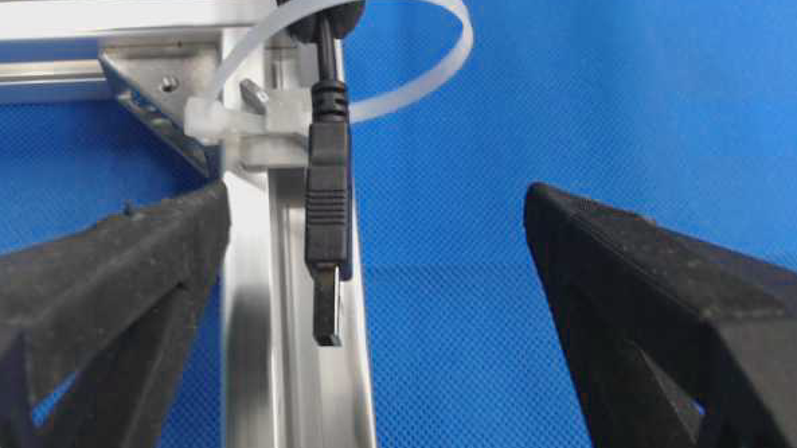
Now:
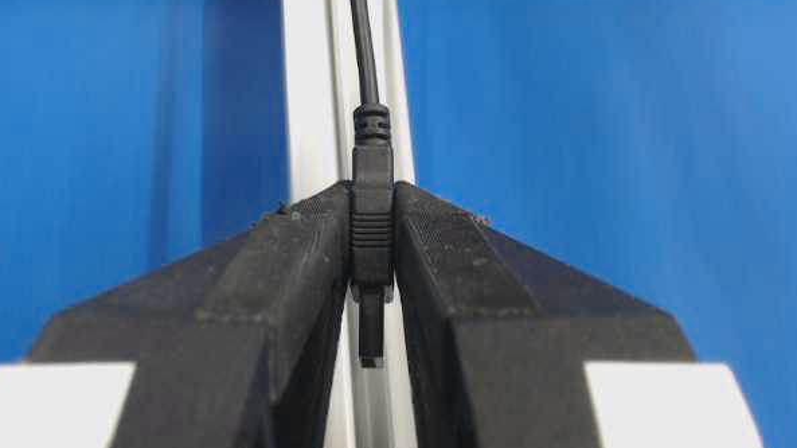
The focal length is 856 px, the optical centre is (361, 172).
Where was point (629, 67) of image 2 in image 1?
hidden
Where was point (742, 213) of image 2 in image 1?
out of view
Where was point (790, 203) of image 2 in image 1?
out of view
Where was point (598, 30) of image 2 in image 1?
hidden
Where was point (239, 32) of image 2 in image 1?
hidden
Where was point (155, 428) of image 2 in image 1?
on the gripper
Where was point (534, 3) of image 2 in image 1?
hidden
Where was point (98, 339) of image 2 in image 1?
on the gripper
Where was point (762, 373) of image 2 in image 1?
out of view
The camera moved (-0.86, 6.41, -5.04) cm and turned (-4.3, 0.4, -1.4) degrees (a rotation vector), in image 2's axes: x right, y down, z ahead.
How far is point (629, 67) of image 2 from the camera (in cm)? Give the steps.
Same point in image 1: hidden, so can't triangulate
Estimated depth ≈ 25.5 cm
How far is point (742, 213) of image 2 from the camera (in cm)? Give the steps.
Same point in image 1: out of view, so can't triangulate
Estimated depth ≈ 23.7 cm
